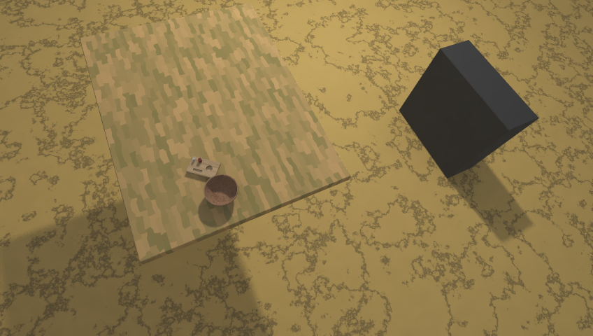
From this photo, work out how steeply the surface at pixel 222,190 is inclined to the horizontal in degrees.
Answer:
1 degree
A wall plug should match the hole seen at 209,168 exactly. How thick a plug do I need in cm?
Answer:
1.8 cm
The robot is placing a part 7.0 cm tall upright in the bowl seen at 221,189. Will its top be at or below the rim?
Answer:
no
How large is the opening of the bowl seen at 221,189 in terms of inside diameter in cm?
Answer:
8.4 cm
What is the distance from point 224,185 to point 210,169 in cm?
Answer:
6.5 cm
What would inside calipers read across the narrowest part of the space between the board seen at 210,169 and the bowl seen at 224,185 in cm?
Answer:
1.3 cm
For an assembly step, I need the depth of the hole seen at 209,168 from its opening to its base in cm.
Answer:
0.8 cm
